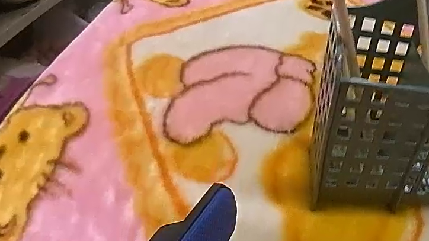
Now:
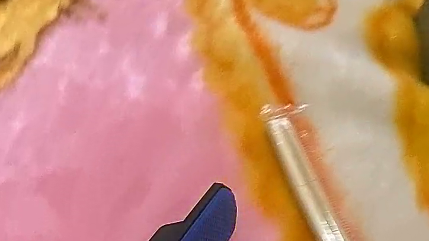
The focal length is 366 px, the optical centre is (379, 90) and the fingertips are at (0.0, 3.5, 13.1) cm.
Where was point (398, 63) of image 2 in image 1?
[288, 197]
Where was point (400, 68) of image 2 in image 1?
[290, 202]
